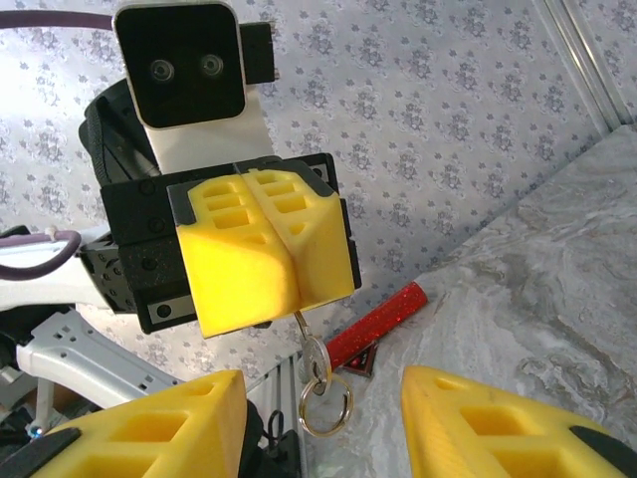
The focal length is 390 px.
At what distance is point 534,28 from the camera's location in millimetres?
669

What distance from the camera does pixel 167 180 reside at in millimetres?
155

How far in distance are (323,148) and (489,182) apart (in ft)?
1.037

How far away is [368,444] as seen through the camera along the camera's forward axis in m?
0.439

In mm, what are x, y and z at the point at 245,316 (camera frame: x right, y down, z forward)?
(-20, 20, 104)

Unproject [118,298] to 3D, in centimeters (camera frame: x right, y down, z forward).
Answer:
(-14.2, 4.1, 27.3)

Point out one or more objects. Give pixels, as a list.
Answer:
- silver ring (325,406)
- key (314,357)

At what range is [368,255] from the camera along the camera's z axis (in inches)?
28.68

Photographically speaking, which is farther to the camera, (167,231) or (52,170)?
(52,170)

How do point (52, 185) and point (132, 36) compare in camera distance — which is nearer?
point (132, 36)

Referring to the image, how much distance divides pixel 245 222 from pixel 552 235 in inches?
21.49

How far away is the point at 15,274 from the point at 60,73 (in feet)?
1.431

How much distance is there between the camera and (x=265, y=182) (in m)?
0.140

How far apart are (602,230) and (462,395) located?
1.716 ft

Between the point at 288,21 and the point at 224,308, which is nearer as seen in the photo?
the point at 224,308

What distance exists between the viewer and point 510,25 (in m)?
0.665

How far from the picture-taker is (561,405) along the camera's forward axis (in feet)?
1.096

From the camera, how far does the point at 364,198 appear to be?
704 millimetres
